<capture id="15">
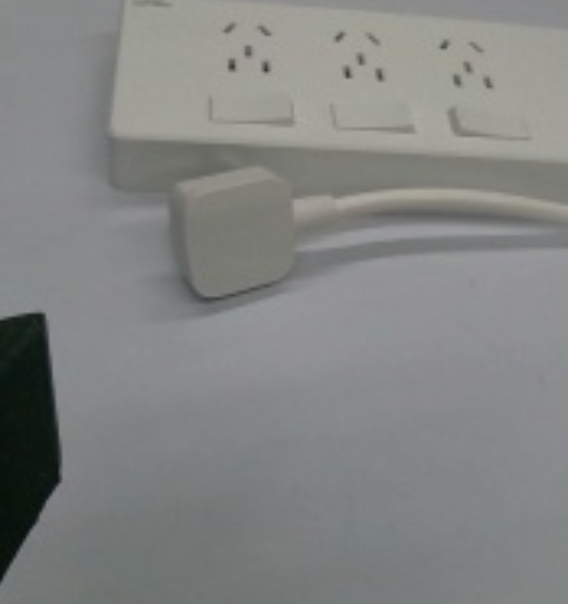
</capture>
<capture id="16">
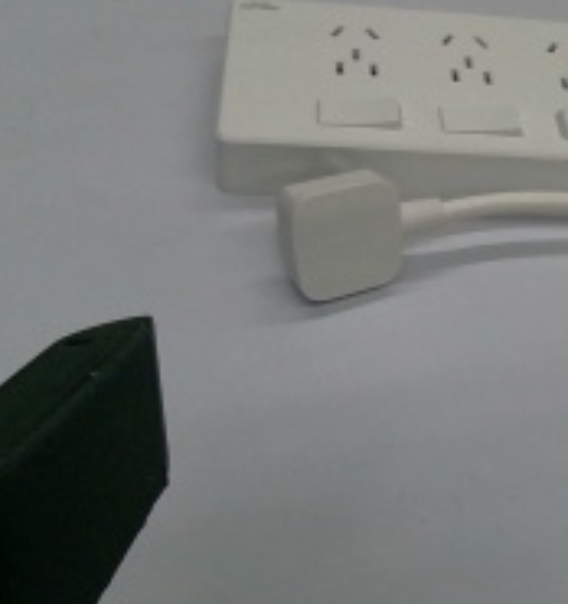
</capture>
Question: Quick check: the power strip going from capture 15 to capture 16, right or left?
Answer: Right

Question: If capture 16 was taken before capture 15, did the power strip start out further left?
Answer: No

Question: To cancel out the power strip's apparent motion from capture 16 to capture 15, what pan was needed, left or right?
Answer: Left

